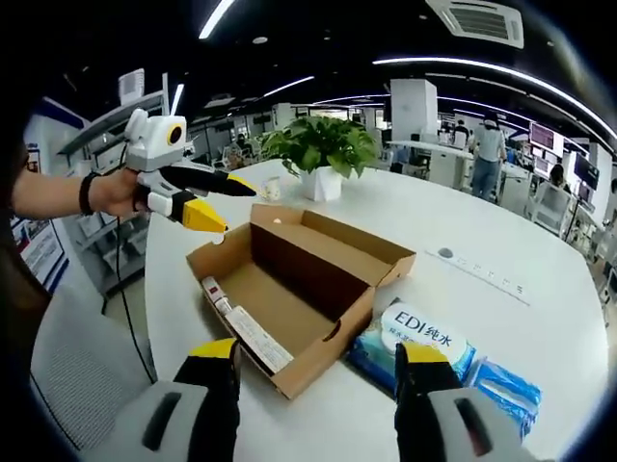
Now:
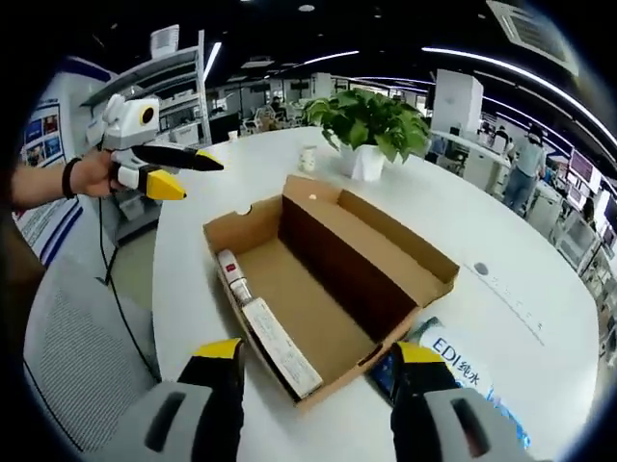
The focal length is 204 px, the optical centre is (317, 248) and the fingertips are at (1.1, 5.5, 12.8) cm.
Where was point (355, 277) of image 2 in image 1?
[316, 277]
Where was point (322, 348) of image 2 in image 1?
[292, 335]
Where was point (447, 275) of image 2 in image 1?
[396, 258]
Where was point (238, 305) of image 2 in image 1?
[223, 317]
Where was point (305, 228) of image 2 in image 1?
[273, 248]
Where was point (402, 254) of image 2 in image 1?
[361, 254]
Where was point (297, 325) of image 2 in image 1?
[271, 321]
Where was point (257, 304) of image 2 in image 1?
[237, 311]
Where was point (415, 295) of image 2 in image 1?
[368, 280]
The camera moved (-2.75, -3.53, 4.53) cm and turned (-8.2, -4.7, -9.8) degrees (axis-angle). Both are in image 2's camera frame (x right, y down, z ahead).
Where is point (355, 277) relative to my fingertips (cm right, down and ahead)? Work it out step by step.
Same point in image 1: (316, 277)
Lens distortion: small
With the camera's turn undone = (316, 277) rotated by (8.2, 4.7, 9.8) degrees = (330, 249)
Disparity in y = 249 − 277 = -28 px
Pixels from centre = 249 − 248 = 1 px
Depth = (focal length × move down − pixels from centre × move ahead) ÷ disparity = (204 × (-3.53) − 1 × 4.53) ÷ (-28) = (-720.12 − 4.53) ÷ (-28) = -724.65 ÷ (-28) = 25.9 cm
Right of the camera = (x − centre x) × depth ÷ focal length = (355 − 317) × 25.9 ÷ 204 = 4.8 cm
Down from the camera = (y − centre y) × depth ÷ focal length = (277 − 248) × 25.9 ÷ 204 = 3.7 cm
From the fingertips = (right, down, depth) − fingertips = (4.8, 3.7, 25.9) − (1.1, 5.5, 12.8) = (3.7, -1.8, 13.1) cm
Between the fingers? no
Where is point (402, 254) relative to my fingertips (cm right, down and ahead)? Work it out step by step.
Same point in image 1: (361, 254)
Lens distortion: too large to triangulate
Depth ≈ 33.4 cm
Right of the camera ≈ 14.8 cm
Down from the camera ≈ 1.0 cm
From the fingertips = (right, down, depth) − fingertips = (14.8, 1.0, 33.4) − (1.1, 5.5, 12.8) = (13.7, -4.5, 20.6) cm
Between the fingers? no
